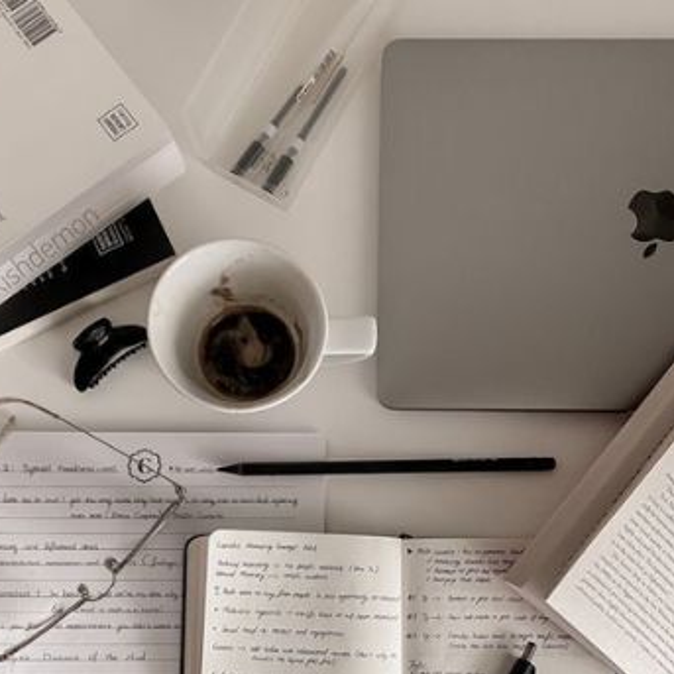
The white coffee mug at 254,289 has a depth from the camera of 820 millimeters.
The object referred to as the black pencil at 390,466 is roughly 180 millimeters long.
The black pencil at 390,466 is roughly 6 millimeters across.
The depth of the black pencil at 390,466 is 853 millimeters.
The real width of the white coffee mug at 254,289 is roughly 86 millimeters.
